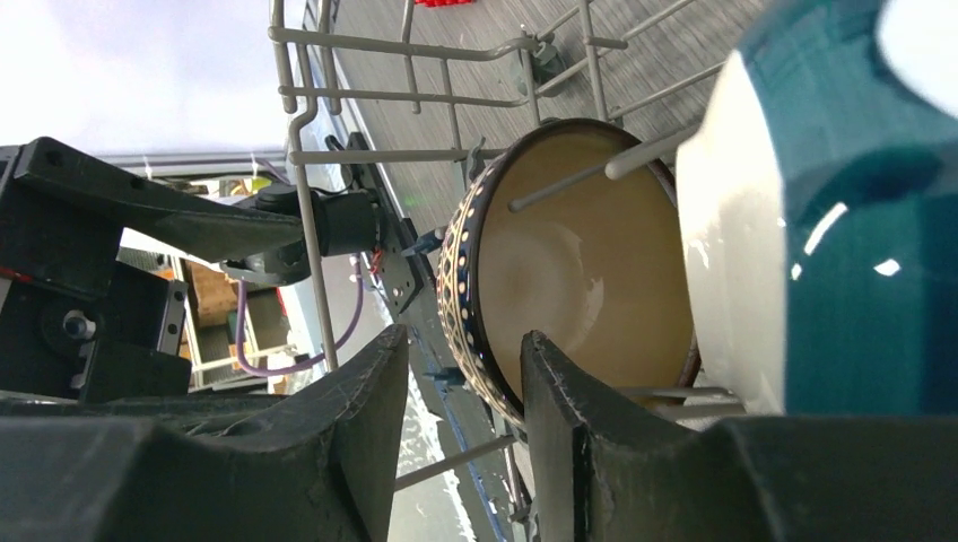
fingertip-to-tan bowl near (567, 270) distance	5.3 centimetres
